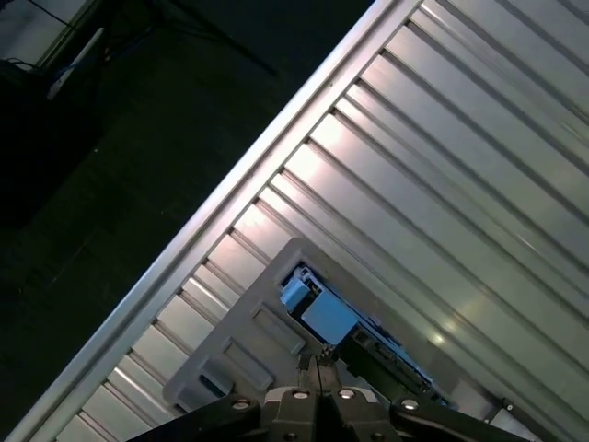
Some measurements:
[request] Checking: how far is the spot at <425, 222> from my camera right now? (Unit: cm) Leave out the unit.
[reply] 36.3
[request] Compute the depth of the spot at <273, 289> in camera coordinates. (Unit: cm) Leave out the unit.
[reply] 35.4
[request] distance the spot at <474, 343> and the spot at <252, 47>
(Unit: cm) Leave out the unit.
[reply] 112.5
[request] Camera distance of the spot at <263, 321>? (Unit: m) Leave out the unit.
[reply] 0.347
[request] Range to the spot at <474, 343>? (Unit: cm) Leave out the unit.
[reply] 36.1
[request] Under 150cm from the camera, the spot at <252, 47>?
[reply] Yes.
